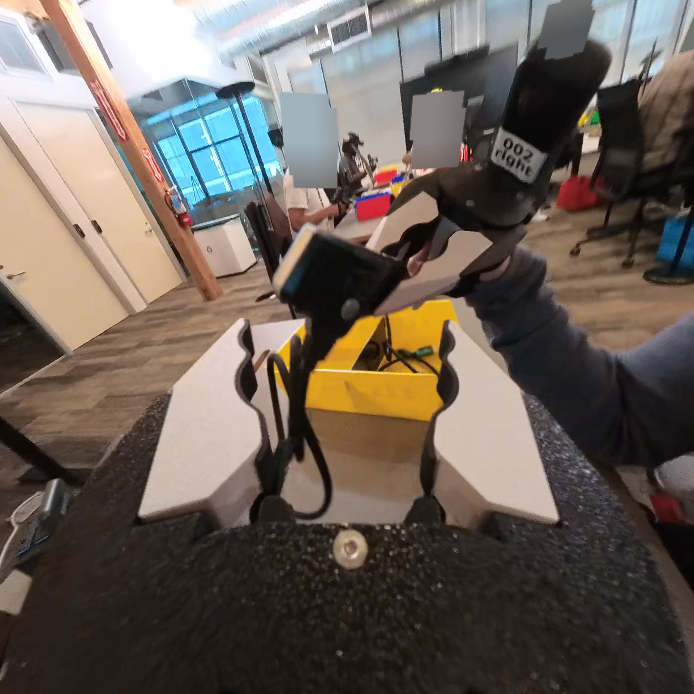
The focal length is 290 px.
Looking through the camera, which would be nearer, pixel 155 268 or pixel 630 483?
pixel 630 483

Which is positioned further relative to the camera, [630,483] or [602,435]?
[630,483]

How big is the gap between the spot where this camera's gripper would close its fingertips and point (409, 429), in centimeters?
33.2

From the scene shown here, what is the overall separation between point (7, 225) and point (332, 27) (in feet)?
17.460

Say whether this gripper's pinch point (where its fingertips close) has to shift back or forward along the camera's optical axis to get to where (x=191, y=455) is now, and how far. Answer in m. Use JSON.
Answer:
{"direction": "back", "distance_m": 0.083}

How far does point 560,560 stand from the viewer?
52mm

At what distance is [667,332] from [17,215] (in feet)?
15.736

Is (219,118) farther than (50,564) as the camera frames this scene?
Yes

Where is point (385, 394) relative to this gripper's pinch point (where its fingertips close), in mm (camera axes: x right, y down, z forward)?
(56, 86, 277)

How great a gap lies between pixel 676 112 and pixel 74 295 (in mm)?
5340

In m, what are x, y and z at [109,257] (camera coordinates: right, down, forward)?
(-3.088, -1.169, 3.789)

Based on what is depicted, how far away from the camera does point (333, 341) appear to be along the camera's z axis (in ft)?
0.612

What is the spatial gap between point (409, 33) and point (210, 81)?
11.104 ft

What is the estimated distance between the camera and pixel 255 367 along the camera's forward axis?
0.695 metres

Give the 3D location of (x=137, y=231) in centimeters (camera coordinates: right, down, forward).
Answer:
(-307.0, -170.1, 427.5)

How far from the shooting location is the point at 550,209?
3.526 metres

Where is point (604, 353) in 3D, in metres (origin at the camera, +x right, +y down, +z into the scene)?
(0.273, 0.007, 0.308)

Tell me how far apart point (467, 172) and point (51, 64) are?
563.7 cm

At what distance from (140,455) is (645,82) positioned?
9.595 ft

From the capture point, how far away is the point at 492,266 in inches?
8.04

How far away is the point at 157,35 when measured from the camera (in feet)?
11.245

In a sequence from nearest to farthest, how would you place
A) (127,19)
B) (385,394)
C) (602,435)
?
(602,435)
(385,394)
(127,19)

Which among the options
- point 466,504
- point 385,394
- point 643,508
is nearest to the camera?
point 466,504

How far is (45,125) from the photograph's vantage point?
327.8 cm

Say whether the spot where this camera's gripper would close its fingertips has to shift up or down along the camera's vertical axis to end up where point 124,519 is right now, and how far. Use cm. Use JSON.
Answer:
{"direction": "down", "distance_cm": 4.9}

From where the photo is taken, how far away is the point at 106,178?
3.893 metres

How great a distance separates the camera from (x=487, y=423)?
7.8 cm
